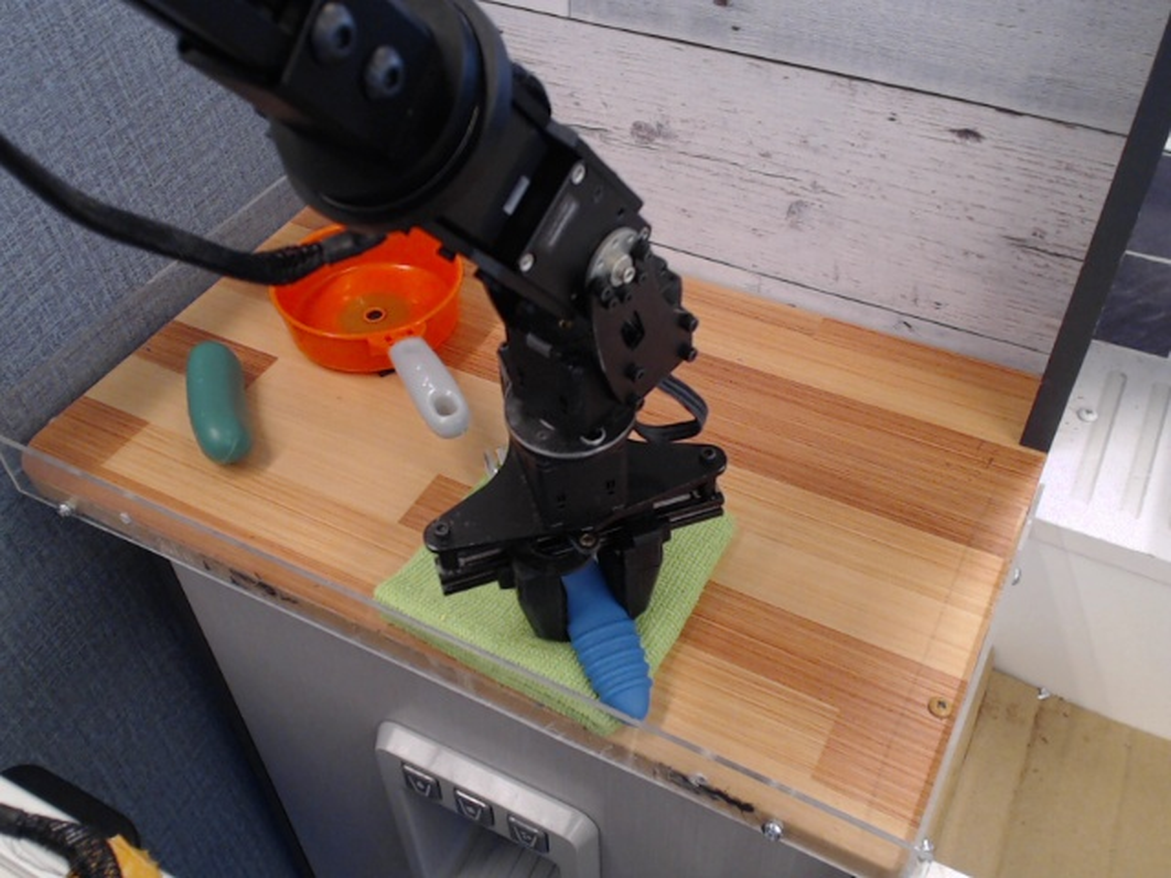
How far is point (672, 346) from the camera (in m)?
0.312
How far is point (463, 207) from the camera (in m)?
0.222
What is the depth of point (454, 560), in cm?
36.5
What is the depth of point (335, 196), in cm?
20.2
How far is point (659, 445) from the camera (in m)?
0.374
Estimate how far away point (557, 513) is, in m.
0.348
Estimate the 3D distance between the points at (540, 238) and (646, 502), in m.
0.142
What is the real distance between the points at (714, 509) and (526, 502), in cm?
6.9
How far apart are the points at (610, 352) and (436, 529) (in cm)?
10.3
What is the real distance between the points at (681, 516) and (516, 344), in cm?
10.7
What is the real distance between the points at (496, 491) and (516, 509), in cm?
1.0
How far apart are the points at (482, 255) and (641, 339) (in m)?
0.077
